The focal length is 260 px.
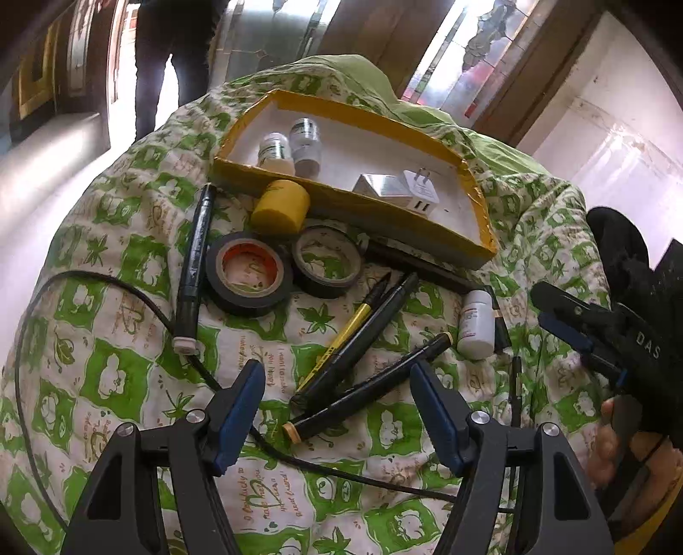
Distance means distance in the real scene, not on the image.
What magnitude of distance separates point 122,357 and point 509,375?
32.3cm

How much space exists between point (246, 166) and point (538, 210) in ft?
1.421

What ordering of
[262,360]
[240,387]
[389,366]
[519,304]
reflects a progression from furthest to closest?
1. [519,304]
2. [389,366]
3. [262,360]
4. [240,387]

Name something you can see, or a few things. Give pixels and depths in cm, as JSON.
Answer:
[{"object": "yellow tray", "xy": [354, 214], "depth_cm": 22.0}, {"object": "charger", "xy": [421, 197], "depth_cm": 26.1}]

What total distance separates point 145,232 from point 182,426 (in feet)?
0.476

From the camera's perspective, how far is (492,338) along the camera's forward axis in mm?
201

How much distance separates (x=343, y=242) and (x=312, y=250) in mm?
26

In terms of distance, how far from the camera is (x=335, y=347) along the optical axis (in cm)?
17.1

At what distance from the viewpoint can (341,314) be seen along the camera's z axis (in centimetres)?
19.2

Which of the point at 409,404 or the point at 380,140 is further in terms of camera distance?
the point at 380,140

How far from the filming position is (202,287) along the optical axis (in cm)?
15.4

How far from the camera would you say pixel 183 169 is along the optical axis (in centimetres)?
18.4

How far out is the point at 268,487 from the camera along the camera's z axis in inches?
4.28

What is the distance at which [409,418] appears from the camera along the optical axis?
0.163 m

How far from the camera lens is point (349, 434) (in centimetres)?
14.8

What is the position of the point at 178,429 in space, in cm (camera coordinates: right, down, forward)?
(-5.0, 4.2, 6.3)

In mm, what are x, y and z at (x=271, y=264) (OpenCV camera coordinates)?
(-48, -22, 183)

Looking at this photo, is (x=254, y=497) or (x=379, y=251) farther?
(x=379, y=251)
